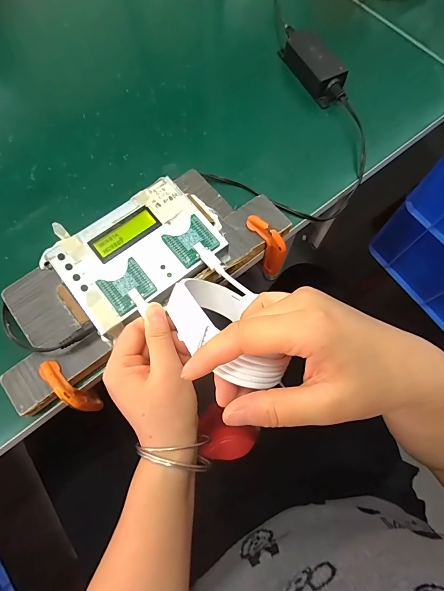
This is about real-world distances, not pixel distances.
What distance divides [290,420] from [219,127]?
1.201 ft

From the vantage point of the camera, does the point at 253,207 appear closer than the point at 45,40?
Yes

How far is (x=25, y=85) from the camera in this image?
3.336 ft

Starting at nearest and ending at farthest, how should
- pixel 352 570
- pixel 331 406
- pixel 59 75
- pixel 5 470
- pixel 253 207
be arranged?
1. pixel 331 406
2. pixel 352 570
3. pixel 253 207
4. pixel 5 470
5. pixel 59 75

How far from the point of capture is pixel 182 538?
263mm

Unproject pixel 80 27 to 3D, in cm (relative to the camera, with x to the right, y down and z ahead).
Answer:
(-37.7, -71.6, 91.3)

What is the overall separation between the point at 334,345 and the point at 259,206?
8.95 inches

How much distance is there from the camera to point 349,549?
0.25 meters

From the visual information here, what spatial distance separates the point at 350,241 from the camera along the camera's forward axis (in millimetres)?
1062

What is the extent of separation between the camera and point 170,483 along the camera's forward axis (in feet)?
0.84

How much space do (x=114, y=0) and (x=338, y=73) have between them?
0.77 m

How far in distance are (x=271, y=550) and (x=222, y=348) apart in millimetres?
212

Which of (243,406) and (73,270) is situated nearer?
(243,406)

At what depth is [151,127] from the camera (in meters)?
0.42

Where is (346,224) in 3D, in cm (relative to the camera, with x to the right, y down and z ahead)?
(37.8, -21.7, 103.9)

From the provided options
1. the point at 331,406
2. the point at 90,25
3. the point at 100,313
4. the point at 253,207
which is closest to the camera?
the point at 331,406

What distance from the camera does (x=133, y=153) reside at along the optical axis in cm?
40.6

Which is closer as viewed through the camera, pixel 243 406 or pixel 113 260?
pixel 243 406

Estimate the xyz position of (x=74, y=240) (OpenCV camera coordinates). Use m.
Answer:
(-0.138, -0.051, 0.318)

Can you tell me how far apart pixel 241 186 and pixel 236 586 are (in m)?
0.37

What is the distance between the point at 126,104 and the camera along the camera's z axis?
43.1 centimetres

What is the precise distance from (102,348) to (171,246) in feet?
0.38

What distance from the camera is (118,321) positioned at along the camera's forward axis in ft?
0.97
